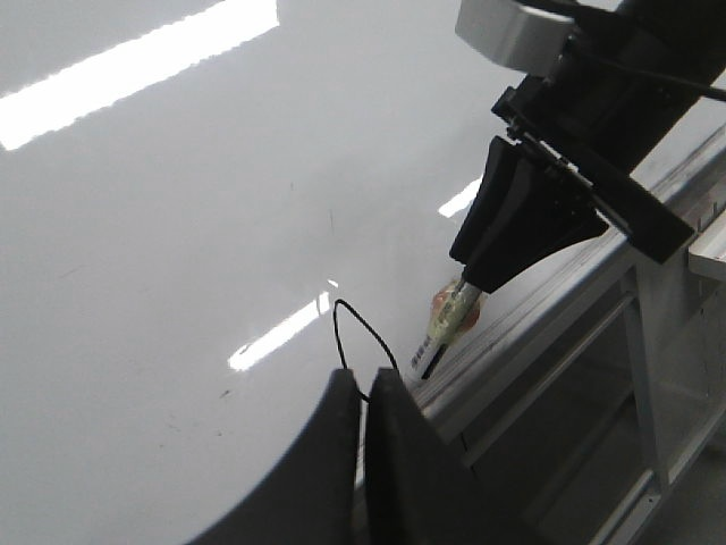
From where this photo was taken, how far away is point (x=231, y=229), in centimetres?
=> 35.2 cm from the camera.
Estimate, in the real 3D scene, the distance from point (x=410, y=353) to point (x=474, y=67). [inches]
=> Just about 9.5 in.
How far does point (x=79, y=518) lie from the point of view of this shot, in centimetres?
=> Roughly 28.4 cm from the viewpoint.
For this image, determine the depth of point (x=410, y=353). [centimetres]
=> Estimated at 37.0 cm.
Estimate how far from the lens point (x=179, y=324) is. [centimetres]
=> I'd estimate 32.6 cm.
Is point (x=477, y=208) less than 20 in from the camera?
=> Yep.
